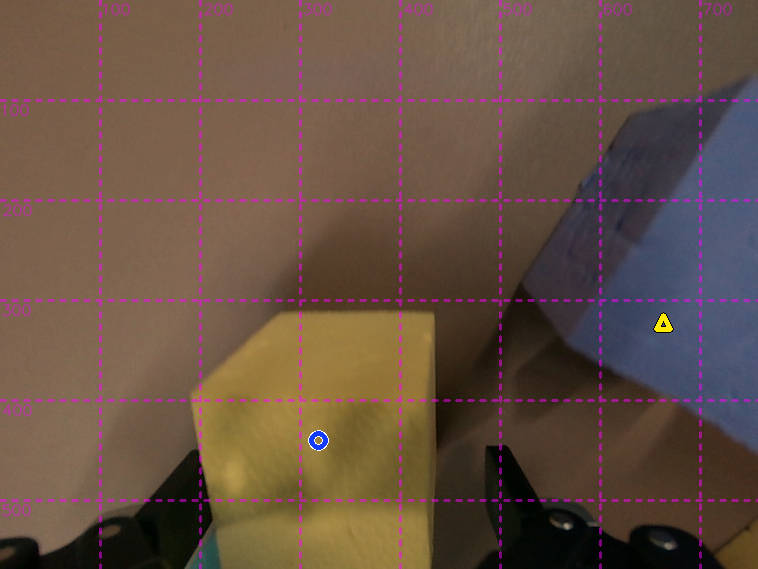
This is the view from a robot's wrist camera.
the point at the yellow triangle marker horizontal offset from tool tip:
right by 7 centimeters
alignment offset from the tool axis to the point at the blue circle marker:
left by 1 centimeter; up by 3 centimeters
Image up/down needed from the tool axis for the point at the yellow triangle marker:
up
